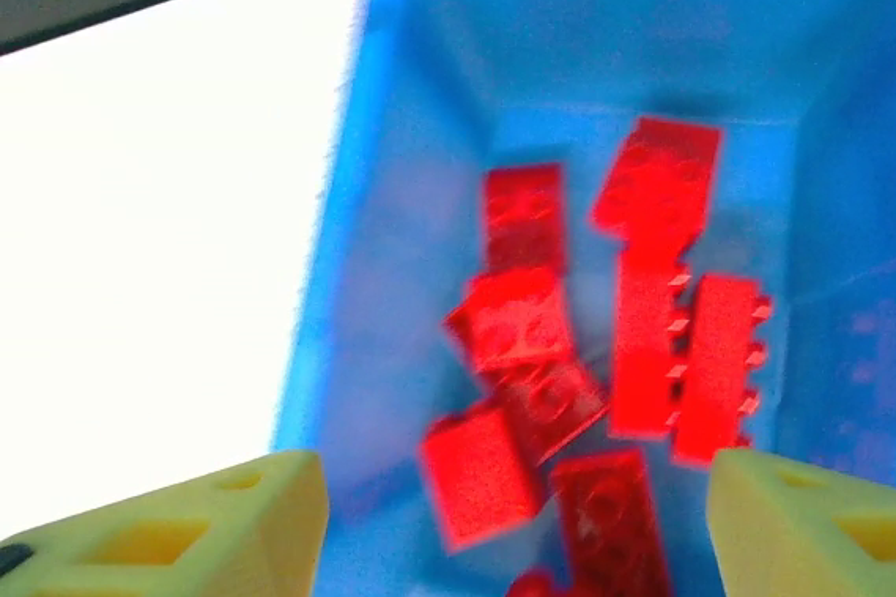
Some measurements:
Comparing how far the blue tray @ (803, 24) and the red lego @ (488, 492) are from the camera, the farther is the red lego.
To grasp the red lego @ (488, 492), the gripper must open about 37 mm.
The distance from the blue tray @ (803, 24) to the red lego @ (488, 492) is 178 mm.
